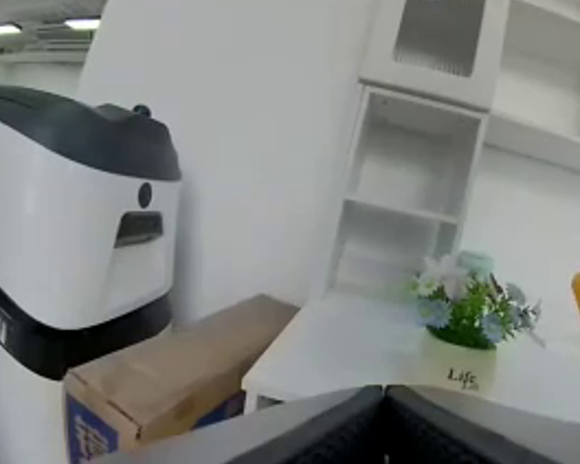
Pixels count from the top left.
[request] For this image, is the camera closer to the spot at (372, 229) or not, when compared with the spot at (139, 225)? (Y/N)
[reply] N
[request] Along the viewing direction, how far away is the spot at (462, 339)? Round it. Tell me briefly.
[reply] Around 38 centimeters.
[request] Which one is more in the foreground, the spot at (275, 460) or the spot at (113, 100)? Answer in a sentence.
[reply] The spot at (275, 460) is closest.
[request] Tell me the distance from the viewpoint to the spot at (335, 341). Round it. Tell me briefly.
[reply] Depth: 54 centimeters.
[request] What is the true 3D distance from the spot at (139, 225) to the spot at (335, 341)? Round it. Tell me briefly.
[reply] Looks like 47 centimeters.
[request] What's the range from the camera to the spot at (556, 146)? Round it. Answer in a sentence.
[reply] Its depth is about 62 centimeters.
